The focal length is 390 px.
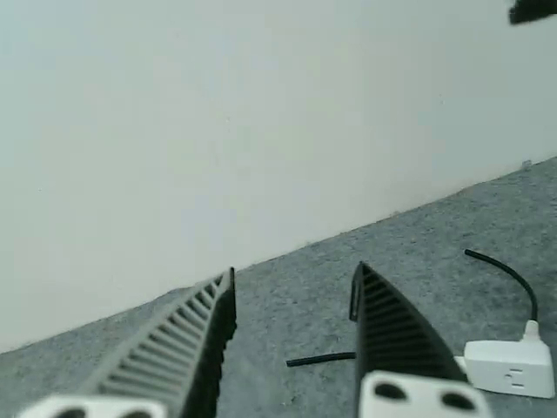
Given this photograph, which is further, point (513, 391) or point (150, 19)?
point (150, 19)

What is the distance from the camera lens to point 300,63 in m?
0.445

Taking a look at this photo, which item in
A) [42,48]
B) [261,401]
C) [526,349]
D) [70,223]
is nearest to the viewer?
[526,349]

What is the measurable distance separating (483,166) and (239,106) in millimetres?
336

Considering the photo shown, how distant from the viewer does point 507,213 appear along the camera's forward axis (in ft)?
1.493

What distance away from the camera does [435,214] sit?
501mm

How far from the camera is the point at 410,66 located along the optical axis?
468mm

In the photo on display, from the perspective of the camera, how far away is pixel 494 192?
50.6 centimetres

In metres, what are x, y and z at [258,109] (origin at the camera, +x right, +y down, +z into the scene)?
(-0.021, -0.116, 0.454)

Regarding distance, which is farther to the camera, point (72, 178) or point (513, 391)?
point (72, 178)

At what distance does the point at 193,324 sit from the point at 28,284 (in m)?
0.474

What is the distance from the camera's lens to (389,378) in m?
0.077

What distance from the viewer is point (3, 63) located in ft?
1.301

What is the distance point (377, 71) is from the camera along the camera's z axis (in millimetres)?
464

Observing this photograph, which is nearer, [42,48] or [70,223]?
[42,48]

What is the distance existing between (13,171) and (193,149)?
7.71 inches

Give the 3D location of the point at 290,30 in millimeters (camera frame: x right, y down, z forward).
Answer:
(15, -197, 431)

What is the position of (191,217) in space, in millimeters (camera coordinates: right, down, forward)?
(-106, 9, 483)

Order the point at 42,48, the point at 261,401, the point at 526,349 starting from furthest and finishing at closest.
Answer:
the point at 42,48, the point at 261,401, the point at 526,349

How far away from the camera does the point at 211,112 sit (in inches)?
17.59

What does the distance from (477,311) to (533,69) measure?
1.134 feet

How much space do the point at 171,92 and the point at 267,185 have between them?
6.01 inches

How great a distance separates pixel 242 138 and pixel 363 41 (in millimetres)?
177
